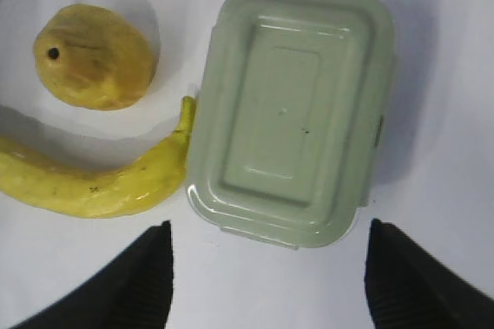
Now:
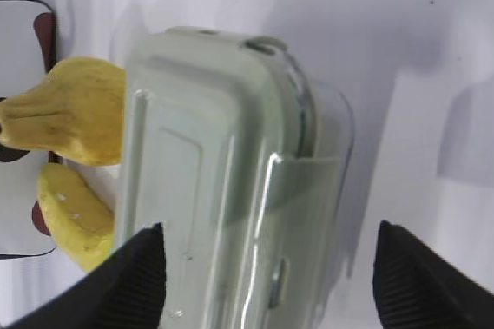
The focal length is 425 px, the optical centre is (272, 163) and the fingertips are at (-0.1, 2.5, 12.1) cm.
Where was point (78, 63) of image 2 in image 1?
[95, 9]
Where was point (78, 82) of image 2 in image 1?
[105, 24]
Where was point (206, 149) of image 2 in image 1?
[326, 55]
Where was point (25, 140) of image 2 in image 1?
[75, 69]
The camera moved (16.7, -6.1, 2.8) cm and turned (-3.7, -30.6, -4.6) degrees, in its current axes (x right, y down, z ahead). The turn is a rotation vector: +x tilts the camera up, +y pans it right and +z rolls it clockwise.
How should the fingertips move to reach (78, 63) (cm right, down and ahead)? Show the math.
Same point in image 1: (95, 9)
Lens distortion: small
With the camera's turn undone = (95, 9) rotated by (3.7, 30.6, 4.6) degrees = (344, -17)
Shift in x = 344 - 78 = 266 px
Pixels from centre = 344 - 272 = 72 px
Depth = (focal length * move right - pixels from centre * move ahead) / shift = (425 * 16.7 - 72 * 2.8) / 266 = (7097.5 - 201.6) / 266 = 6895.9 / 266 = 25.9 cm
Right of the camera ~ -11.7 cm
Down from the camera ~ -6.0 cm
Offset = (right, down, depth) - fingertips = (-11.7, -6.0, 25.9) - (-0.1, 2.5, 12.1) = (-11.6, -8.5, 13.8) cm
Is that point where the fingertips would close? no
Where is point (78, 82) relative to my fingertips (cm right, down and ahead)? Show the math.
Same point in image 1: (105, 24)
Lens distortion: small
With the camera's turn undone = (105, 24) rotated by (3.7, 30.6, 4.6) degrees = (352, -3)
Shift in x = 352 - 78 = 274 px
Pixels from centre = 352 - 272 = 80 px
Depth = (focal length * move right - pixels from centre * move ahead) / shift = (425 * 16.7 - 80 * 2.8) / 274 = (7097.5 - 224) / 274 = 6873.5 / 274 = 25.1 cm
Right of the camera ~ -11.3 cm
Down from the camera ~ -4.7 cm
Offset = (right, down, depth) - fingertips = (-11.3, -4.7, 25.1) - (-0.1, 2.5, 12.1) = (-11.2, -7.2, 13.0) cm
Is that point where the fingertips would close? no
